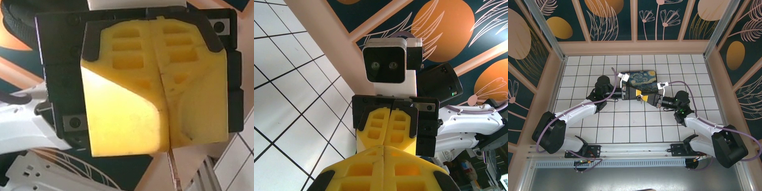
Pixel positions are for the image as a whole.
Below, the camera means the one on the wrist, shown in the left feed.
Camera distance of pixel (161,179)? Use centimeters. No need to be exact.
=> 80 centimeters
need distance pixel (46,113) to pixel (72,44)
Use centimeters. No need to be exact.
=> 16 centimeters
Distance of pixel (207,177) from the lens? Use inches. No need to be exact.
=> 28 inches
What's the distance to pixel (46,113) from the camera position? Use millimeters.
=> 307 millimeters
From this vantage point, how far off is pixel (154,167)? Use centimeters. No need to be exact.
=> 80 centimeters
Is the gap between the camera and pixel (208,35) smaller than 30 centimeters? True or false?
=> True
